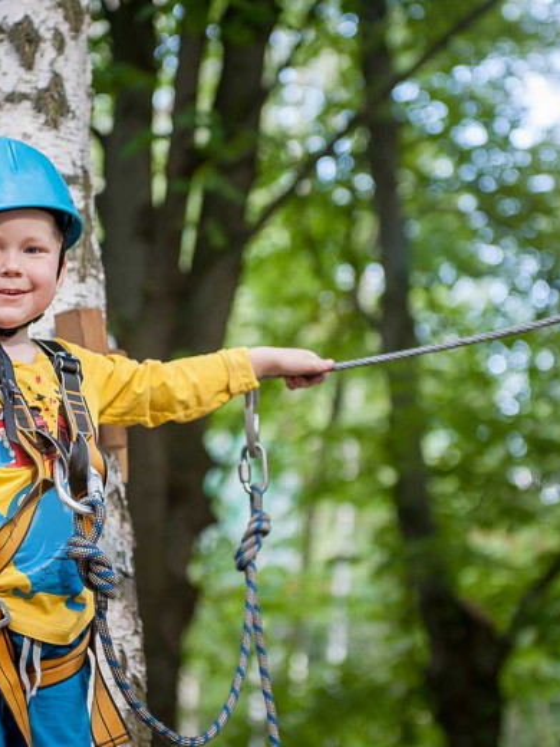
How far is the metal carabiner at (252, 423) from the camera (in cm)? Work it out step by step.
Endpoints: (250, 390), (252, 457)
Real size ≈ 15.0 cm
Apparent size = sqrt((252 - 250)^2 + (457 - 390)^2) = 67 px
Focal length ≈ 1140 px
Distance = focal length * real size / apparent size = 1140 * 15.0 / 67 = 255.2 cm
